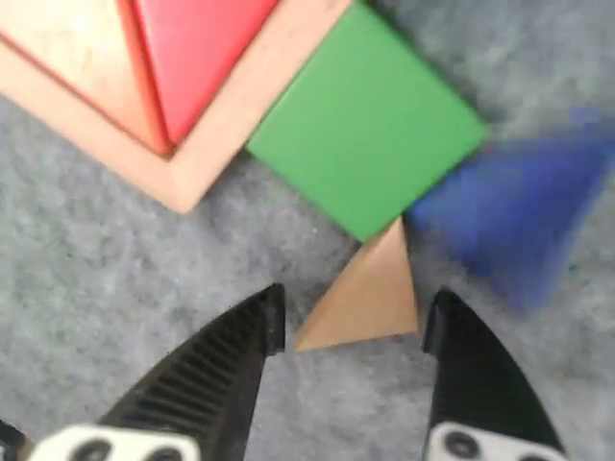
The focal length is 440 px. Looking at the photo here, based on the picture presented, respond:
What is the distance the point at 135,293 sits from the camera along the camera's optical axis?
0.126 m

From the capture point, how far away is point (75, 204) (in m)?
0.113

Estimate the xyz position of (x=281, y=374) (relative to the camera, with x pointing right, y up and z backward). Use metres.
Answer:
(-0.007, -0.047, -0.137)

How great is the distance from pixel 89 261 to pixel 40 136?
0.036 meters

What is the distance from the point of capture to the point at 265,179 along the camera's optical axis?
10.5 centimetres

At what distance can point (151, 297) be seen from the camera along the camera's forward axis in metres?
0.127

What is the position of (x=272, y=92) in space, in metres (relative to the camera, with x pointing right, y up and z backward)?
(-0.006, 0.026, -0.085)

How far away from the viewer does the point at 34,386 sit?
0.152m

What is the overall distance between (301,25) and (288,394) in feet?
0.362

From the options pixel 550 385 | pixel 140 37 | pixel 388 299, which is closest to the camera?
pixel 140 37

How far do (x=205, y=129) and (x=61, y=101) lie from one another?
0.029 meters

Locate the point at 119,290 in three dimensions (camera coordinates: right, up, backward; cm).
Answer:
(-5.3, -1.9, -12.6)

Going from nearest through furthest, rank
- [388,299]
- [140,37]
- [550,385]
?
[140,37], [388,299], [550,385]

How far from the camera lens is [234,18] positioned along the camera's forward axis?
7.8cm

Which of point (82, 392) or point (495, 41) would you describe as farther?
point (82, 392)

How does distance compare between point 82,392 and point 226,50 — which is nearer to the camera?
point 226,50

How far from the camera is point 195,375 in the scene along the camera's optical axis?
3.59 inches

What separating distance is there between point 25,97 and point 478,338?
4.35 inches

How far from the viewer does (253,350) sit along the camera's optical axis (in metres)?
0.102

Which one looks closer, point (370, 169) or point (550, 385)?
point (370, 169)

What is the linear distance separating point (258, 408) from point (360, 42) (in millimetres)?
119

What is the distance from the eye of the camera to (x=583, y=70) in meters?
0.087

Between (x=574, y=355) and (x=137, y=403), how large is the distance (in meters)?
0.115
